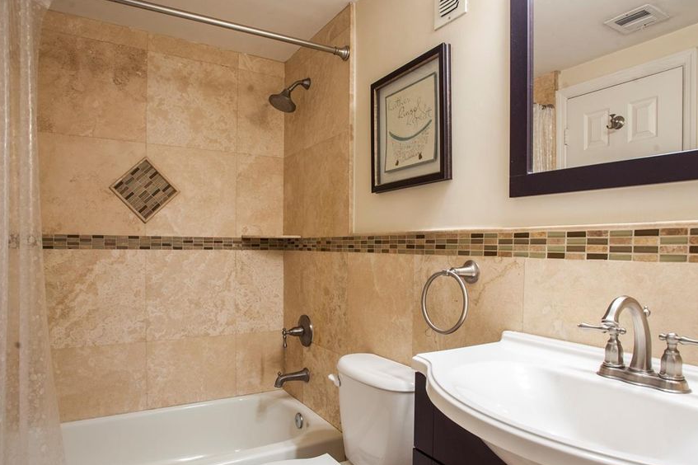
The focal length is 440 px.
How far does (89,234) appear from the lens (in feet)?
7.05

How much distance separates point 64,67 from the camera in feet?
6.99

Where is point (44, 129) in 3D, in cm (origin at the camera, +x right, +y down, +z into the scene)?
(-142, -48, 208)

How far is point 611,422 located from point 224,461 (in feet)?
4.66

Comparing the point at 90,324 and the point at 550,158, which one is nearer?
the point at 550,158

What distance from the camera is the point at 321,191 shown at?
2208 millimetres

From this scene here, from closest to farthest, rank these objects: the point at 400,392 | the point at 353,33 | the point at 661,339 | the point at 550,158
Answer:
the point at 661,339 → the point at 550,158 → the point at 400,392 → the point at 353,33

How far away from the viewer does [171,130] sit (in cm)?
234

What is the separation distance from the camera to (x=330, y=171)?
213 centimetres

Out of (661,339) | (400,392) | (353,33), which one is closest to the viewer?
(661,339)

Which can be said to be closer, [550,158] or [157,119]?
[550,158]

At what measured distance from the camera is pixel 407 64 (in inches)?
63.3

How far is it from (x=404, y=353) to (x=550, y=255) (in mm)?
703

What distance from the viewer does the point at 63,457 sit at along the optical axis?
4.68ft

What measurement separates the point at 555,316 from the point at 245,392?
75.3 inches

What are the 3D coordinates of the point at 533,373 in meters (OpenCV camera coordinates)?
(0.40, 0.31, 0.94)

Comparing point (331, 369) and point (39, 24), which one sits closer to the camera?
point (39, 24)

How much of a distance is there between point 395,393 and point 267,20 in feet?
5.98

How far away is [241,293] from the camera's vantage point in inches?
98.0

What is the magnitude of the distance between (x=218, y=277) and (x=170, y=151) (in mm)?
713

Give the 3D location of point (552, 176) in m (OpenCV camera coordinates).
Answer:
(0.50, -0.14, 1.10)

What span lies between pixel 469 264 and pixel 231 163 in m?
1.63

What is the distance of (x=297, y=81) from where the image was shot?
2.30 meters
